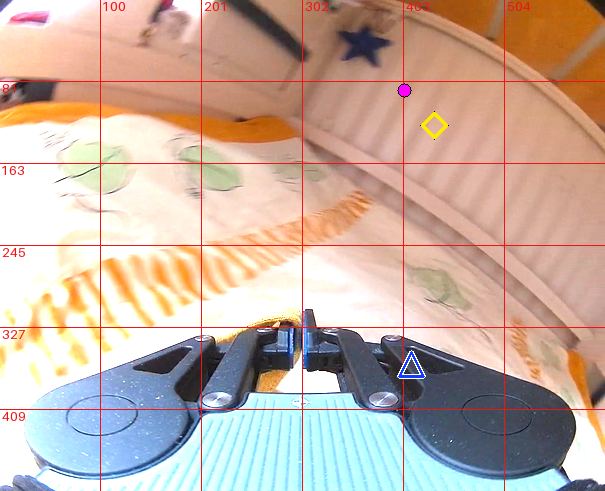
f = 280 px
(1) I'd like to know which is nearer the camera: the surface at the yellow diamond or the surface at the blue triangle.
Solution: surface at the blue triangle
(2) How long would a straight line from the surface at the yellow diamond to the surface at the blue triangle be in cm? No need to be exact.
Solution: 119
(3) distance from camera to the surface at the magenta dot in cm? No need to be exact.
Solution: 100
